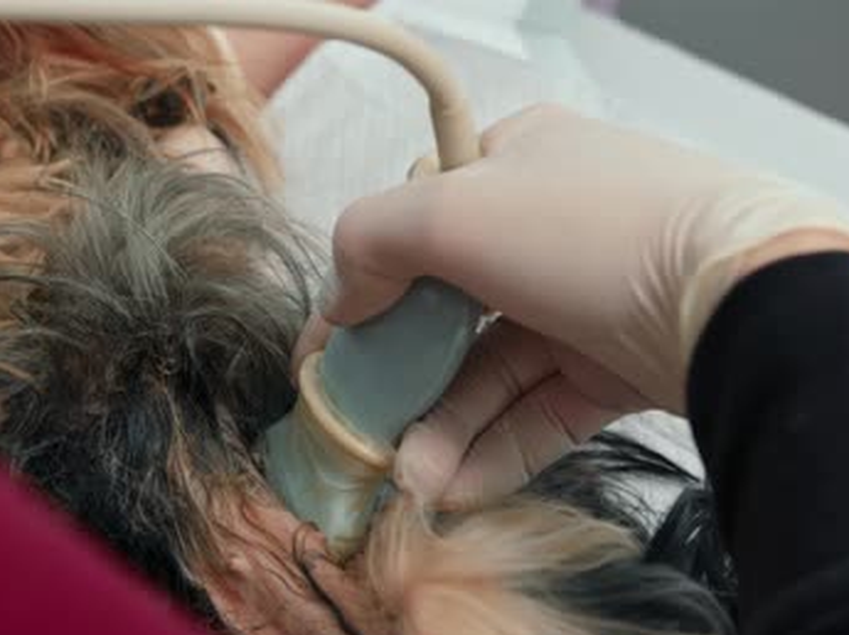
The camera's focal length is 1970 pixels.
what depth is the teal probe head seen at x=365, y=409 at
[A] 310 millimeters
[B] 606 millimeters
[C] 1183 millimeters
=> B
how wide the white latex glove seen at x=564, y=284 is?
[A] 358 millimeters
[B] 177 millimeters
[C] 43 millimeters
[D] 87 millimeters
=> D
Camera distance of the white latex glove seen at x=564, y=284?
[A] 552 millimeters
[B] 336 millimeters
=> A
